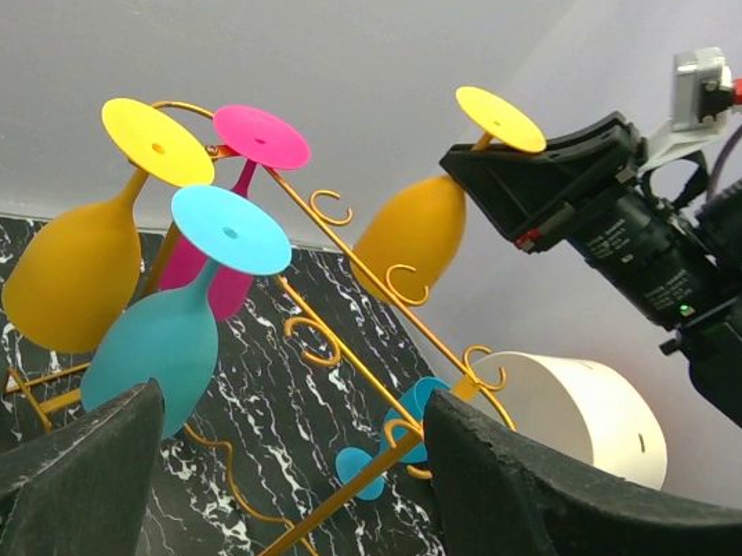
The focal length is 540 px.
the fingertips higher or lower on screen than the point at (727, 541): higher
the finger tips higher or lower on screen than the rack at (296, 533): higher
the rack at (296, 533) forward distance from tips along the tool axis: 0.070 m
